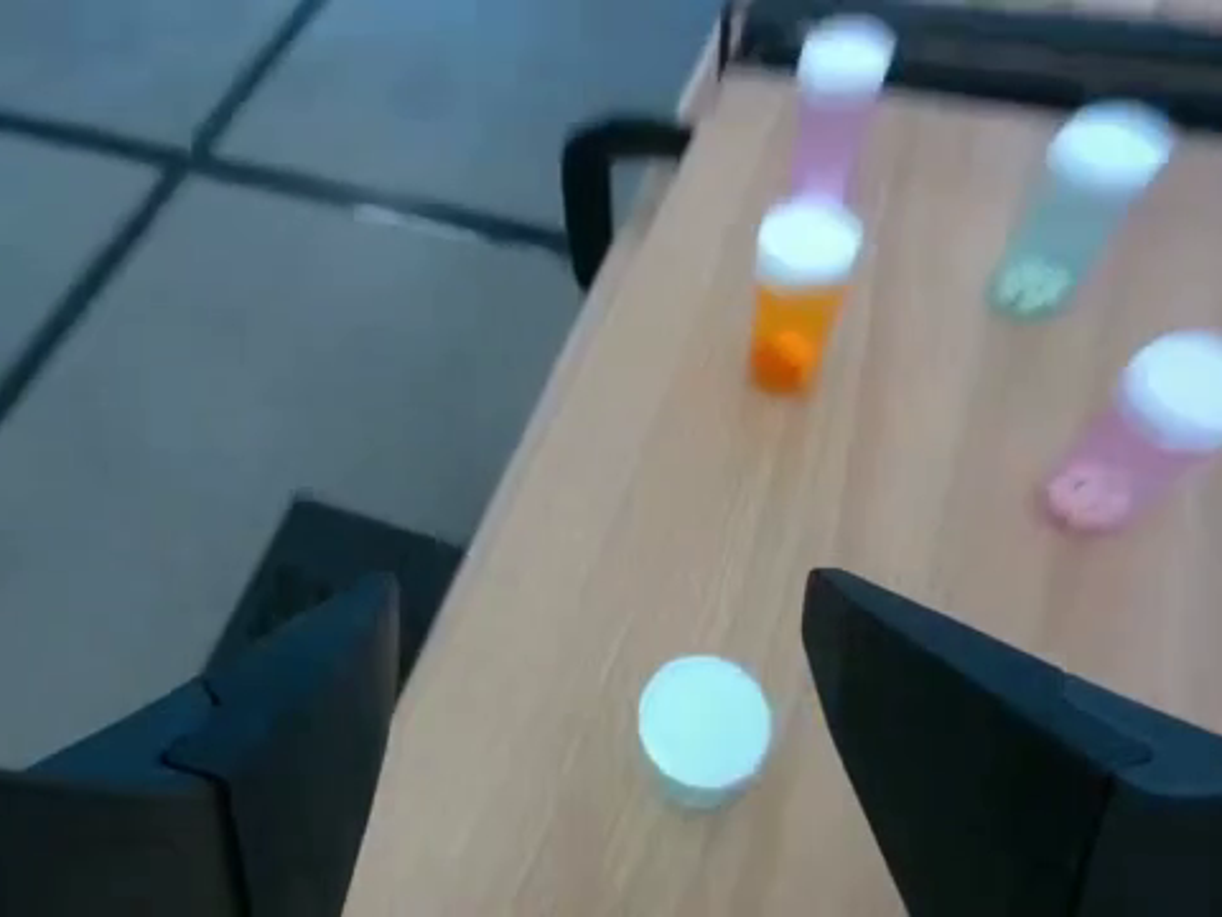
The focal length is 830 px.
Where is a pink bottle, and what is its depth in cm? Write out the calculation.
Location: (1197, 380)
Opposite edges: (1119, 386), (1182, 469)
Size in the image = √((1182 − 1119)² + (469 − 386)²) = 104 px
True size ≈ 2.5 cm
Depth = focal length × true size ÷ size in the image = 830 × 2.5 ÷ 104 = 20.0 cm
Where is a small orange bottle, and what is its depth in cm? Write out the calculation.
Location: (808, 245)
Opposite edges: (757, 293), (843, 297)
Size in the image = √((843 − 757)² + (297 − 293)²) = 86 px
True size ≈ 2.4 cm
Depth = focal length × true size ÷ size in the image = 830 × 2.4 ÷ 86 = 23.2 cm
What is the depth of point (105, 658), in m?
1.301
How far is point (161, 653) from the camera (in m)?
1.292
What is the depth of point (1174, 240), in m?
0.276
